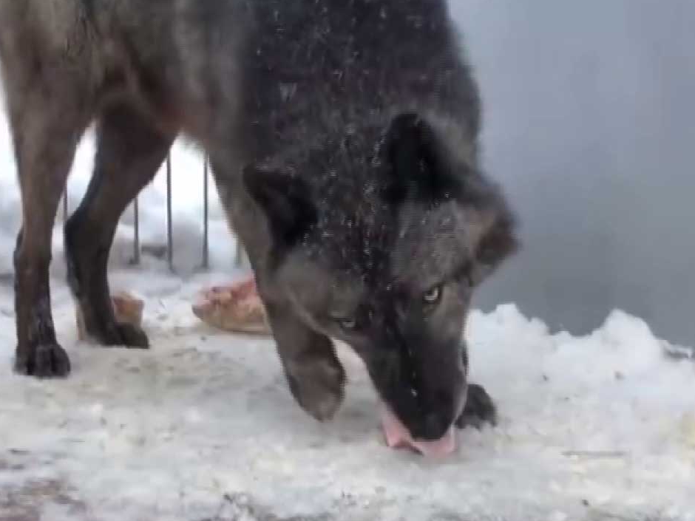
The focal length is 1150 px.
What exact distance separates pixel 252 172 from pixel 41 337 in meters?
0.86

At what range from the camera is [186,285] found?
130 inches

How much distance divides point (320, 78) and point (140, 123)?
962mm

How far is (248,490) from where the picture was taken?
1383mm

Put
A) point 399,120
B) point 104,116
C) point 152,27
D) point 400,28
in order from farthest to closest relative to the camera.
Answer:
point 104,116 > point 152,27 > point 400,28 > point 399,120

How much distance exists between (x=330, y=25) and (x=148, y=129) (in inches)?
36.1

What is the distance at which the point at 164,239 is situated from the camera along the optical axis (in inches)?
140

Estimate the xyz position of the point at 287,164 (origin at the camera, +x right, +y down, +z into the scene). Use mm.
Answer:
(-83, -132, 1583)

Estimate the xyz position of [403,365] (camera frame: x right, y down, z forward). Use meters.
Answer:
(0.07, 0.13, 1.47)

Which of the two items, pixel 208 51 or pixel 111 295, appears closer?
pixel 208 51

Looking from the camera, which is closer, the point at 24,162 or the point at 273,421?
the point at 273,421

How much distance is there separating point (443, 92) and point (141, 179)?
1.04 metres

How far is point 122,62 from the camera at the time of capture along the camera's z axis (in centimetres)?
215

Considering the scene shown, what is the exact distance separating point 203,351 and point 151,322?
0.44 metres

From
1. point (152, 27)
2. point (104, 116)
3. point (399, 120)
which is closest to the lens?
point (399, 120)

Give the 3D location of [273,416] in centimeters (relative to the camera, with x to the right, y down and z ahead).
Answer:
(-12, 24, 179)

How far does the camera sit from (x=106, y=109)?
2366 millimetres

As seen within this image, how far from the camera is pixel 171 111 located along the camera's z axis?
214 cm

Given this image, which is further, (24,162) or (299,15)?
(24,162)

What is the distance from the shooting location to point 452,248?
150cm

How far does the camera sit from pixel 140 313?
267 cm

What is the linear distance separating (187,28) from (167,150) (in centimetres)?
68

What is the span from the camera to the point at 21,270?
2232mm
